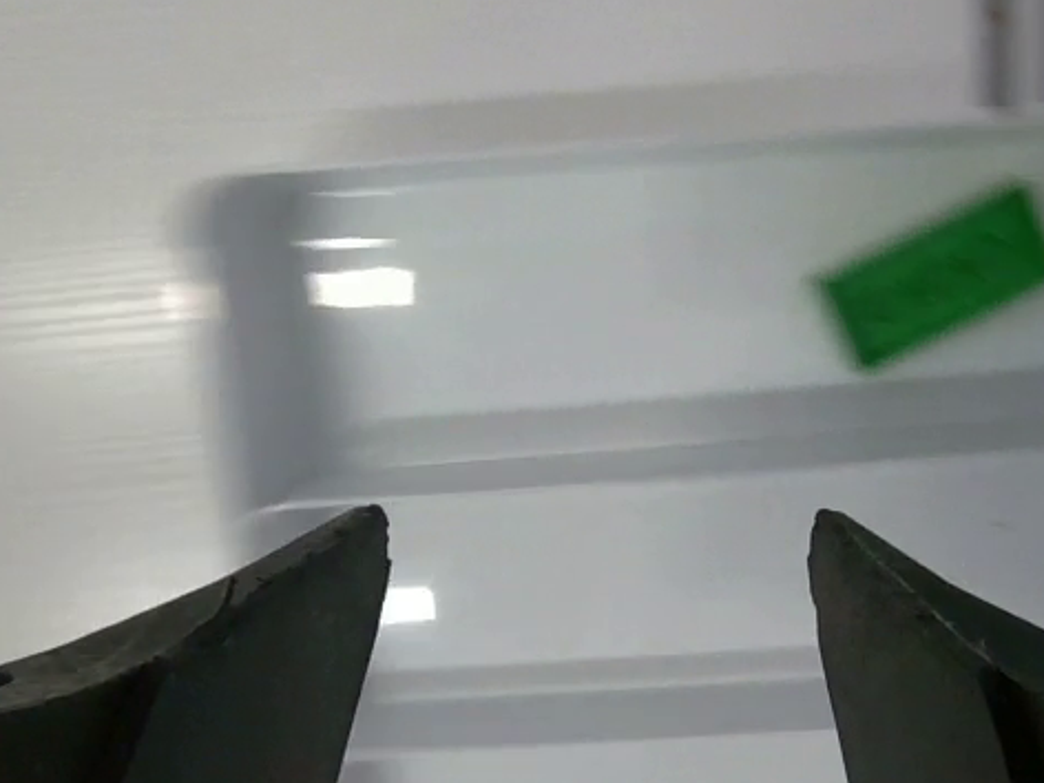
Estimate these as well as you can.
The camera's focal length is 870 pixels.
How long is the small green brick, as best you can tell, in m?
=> 0.061 metres
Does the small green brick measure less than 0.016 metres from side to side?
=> no
